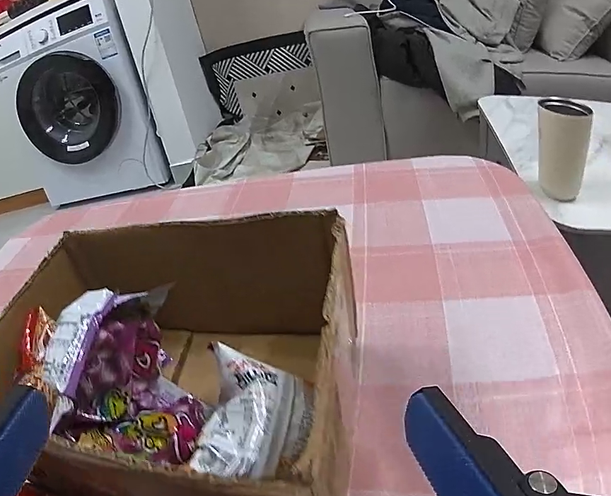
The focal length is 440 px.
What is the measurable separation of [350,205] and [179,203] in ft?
0.854

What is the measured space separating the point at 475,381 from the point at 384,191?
0.285m

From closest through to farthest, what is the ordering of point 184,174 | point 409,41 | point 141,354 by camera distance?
point 141,354
point 409,41
point 184,174

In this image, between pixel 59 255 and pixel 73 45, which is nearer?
pixel 59 255

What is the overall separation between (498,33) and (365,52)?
0.563m

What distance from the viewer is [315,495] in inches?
5.05

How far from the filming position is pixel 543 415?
0.808 feet

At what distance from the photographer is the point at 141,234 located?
29.1cm

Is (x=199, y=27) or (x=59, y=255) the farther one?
(x=199, y=27)

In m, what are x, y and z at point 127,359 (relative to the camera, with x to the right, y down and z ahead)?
(-0.093, 0.059, 0.211)

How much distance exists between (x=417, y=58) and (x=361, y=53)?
0.662ft

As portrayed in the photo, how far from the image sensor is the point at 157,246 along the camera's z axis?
0.295m

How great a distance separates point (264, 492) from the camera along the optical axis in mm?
128

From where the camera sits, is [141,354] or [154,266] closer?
[141,354]

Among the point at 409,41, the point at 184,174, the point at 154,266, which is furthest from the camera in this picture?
the point at 184,174

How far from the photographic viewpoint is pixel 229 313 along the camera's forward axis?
12.81 inches

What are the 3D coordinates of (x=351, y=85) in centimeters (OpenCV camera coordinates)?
(18.6, -59.4, 151.5)

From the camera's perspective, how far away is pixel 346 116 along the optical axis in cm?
156.7

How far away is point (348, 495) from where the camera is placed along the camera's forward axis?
226 mm

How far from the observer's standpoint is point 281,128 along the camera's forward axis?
2.080m

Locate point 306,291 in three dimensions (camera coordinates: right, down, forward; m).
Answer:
(0.001, 0.030, 0.299)

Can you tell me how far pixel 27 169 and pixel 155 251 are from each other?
7.127 ft

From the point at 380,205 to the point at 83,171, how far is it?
6.211ft
